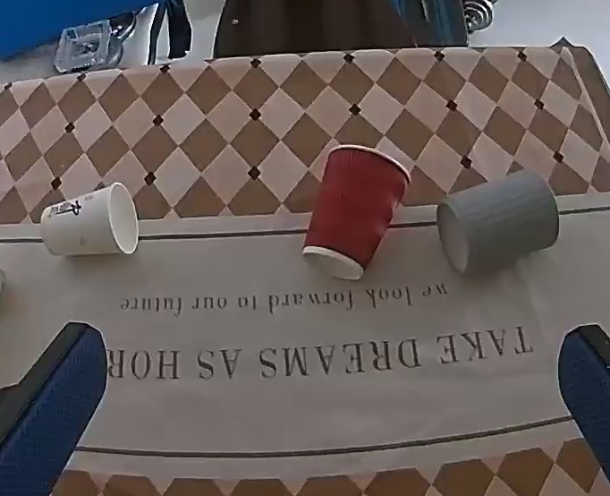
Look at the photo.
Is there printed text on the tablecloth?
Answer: Yes, there is printed text on the tablecloth.
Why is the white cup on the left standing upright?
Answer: It isn't upright; the white cup on the left is lying on its side.
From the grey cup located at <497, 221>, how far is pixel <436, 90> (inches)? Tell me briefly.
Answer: The distance from the grey cup located at <497, 221> to pixel <436, 90> is 9.5 inches.
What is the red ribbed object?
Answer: It is a cup.
